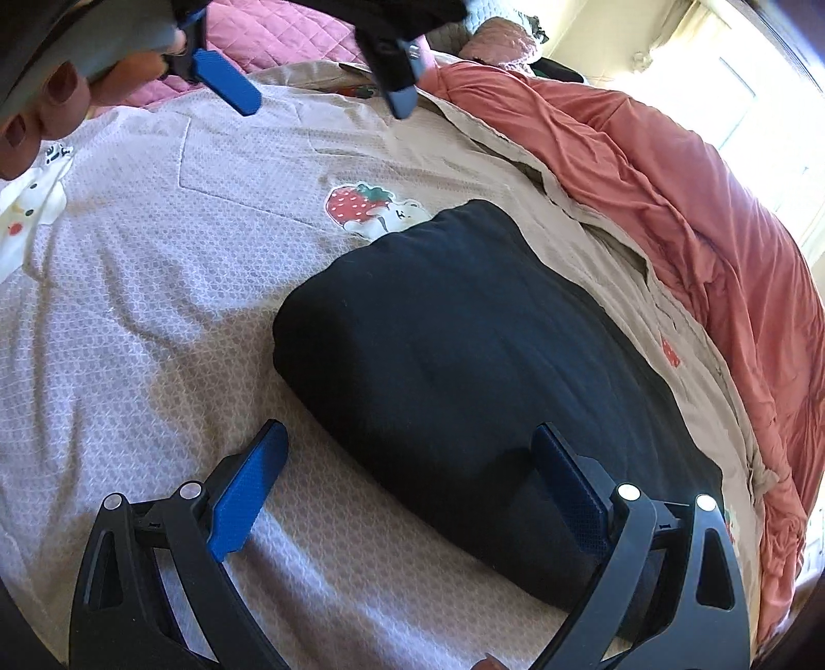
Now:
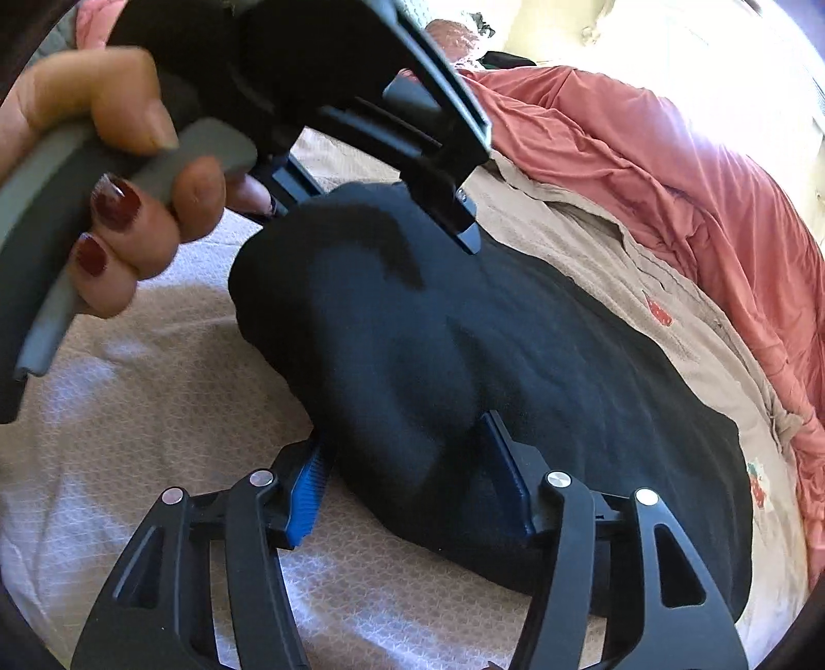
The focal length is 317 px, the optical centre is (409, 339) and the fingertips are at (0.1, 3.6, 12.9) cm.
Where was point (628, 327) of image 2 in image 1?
[646, 364]
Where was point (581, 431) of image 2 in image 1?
[608, 461]
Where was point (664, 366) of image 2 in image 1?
[669, 407]
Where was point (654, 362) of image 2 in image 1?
[663, 401]
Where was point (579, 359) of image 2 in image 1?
[610, 392]
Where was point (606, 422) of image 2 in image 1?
[627, 456]
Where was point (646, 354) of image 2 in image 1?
[658, 393]
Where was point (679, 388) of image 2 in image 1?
[679, 429]
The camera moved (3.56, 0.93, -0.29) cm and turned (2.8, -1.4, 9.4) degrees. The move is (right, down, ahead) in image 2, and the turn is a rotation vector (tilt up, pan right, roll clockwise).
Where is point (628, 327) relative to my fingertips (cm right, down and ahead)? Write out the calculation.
Match in image 1: (646, 364)
Lens distortion: too large to triangulate
Depth ≈ 21.8 cm
Right of the camera ≈ 18.2 cm
Down from the camera ≈ -1.0 cm
From the fingertips = (right, down, depth) - fingertips = (18.2, -1.0, 21.8) - (0.1, 3.6, 12.9) = (18.1, -4.6, 8.9) cm
If I closed now, would that point be between the fingertips? no
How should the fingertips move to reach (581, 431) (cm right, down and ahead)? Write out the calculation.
Match in image 1: (608, 461)
Lens distortion: too large to triangulate
Depth ≈ 12.9 cm
Right of the camera ≈ 8.1 cm
Down from the camera ≈ 4.3 cm
From the fingertips = (right, down, depth) - fingertips = (8.1, 4.3, 12.9) - (0.1, 3.6, 12.9) = (8.0, 0.7, 0.0) cm
If I closed now, would that point be between the fingertips? no
